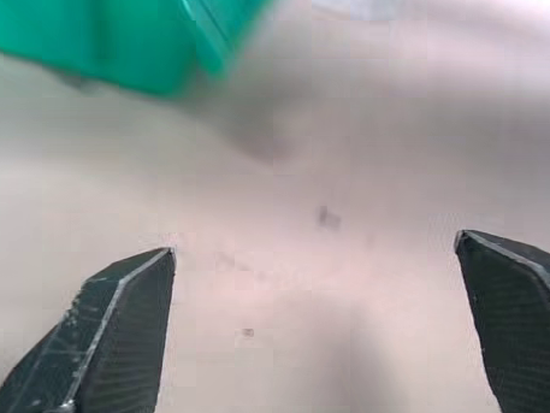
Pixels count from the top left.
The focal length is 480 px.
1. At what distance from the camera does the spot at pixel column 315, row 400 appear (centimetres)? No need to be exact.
Around 13 centimetres.
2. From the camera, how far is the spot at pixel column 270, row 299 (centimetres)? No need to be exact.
Its depth is about 15 centimetres.
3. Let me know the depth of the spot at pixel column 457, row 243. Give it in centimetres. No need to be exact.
Estimated at 10 centimetres.
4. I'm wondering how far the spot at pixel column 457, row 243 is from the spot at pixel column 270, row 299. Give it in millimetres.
approx 70 millimetres
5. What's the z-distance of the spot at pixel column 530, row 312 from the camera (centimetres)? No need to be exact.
It's 7 centimetres away.
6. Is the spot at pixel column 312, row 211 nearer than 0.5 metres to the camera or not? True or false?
true
